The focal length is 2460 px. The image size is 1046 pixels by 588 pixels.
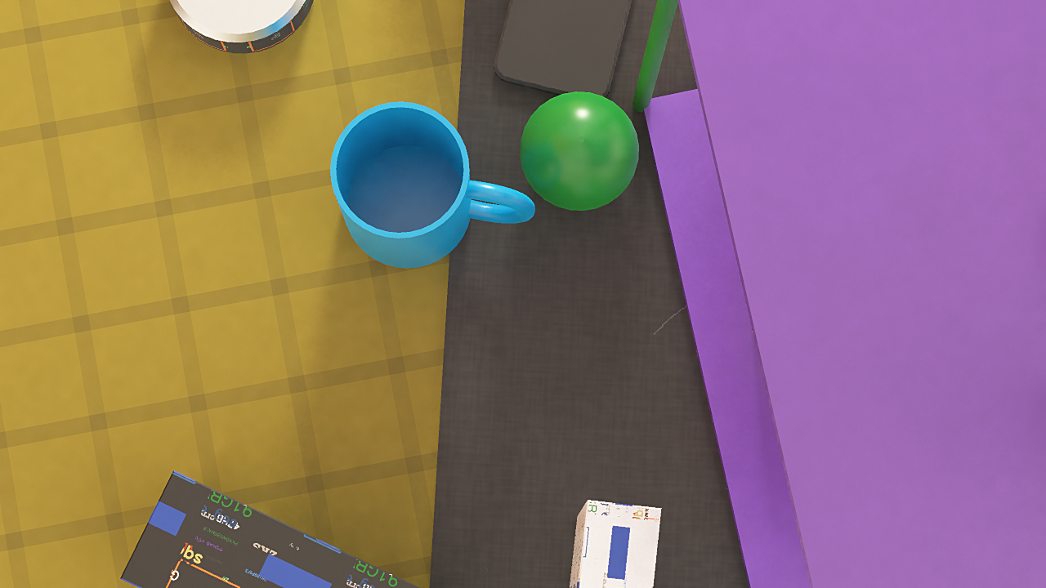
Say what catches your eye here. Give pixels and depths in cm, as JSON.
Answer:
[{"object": "ball", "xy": [579, 151], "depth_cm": 134.4}]

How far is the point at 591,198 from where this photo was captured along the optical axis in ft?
4.46

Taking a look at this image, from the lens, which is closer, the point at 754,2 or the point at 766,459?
the point at 754,2

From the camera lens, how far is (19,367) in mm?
1394

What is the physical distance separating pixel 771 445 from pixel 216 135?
1.191 feet

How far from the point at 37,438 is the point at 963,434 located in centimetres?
54.9

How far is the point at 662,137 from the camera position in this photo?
55.27 inches

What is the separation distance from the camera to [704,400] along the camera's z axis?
1.39m

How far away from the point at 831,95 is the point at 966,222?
3.35 inches

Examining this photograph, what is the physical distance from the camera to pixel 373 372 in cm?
139.5

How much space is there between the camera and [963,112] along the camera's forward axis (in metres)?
1.13

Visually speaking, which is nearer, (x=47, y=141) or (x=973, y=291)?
(x=973, y=291)

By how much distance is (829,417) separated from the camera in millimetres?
1112

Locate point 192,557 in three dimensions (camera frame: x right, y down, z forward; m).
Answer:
(-0.172, 0.137, 1.279)

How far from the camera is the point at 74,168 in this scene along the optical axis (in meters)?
1.41

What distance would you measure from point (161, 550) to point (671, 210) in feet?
1.14

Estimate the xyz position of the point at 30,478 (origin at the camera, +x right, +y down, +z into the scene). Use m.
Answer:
(-0.277, 0.104, 1.385)
